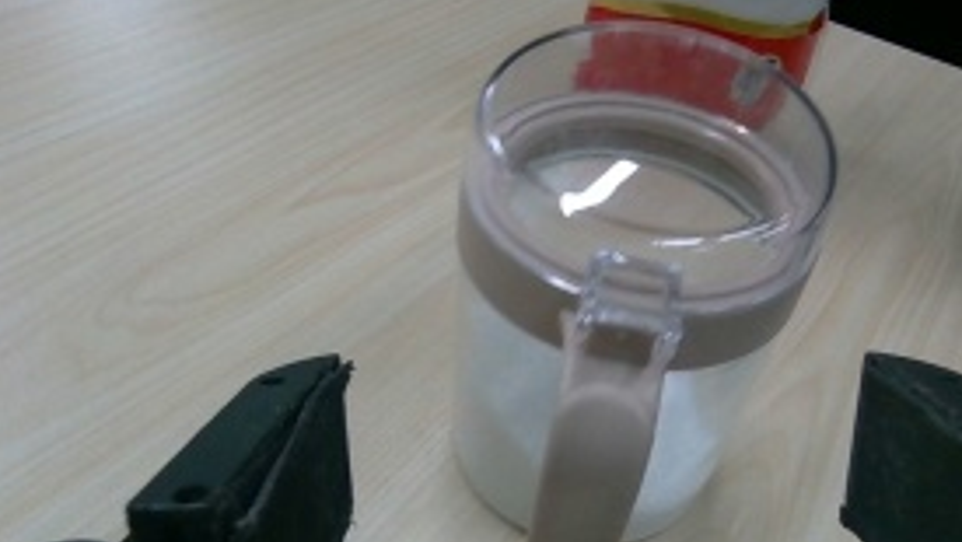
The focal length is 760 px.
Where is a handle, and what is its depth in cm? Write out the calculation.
Position in the image: (620, 333)
Endpoints: (549, 432), (647, 457)
Apparent size = √((647 - 549)² + (457 - 432)²) = 101 px
Actual size ≈ 1.8 cm
Depth = focal length · actual size / apparent size = 760 · 1.8 / 101 = 13.5 cm
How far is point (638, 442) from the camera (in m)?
0.132
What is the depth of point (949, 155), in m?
0.381
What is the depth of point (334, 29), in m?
0.395
